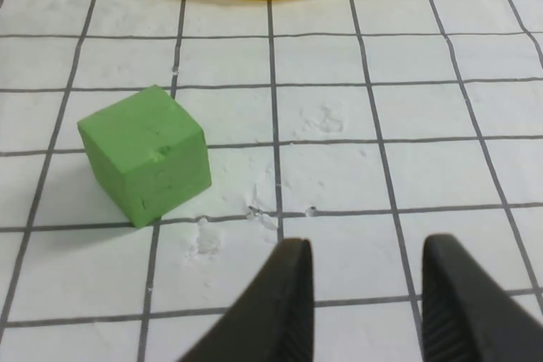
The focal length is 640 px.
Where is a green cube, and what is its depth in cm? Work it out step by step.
Position in the image: (142, 135)
Edge pixels: (122, 100), (175, 206)
Size in the image = √((175 − 122)² + (206 − 100)²) = 119 px
Actual size ≈ 4.5 cm
Depth = focal length × actual size / size in the image = 640 × 4.5 / 119 = 24.2 cm
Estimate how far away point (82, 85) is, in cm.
30.3
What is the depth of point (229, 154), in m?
0.277
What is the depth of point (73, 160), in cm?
27.0
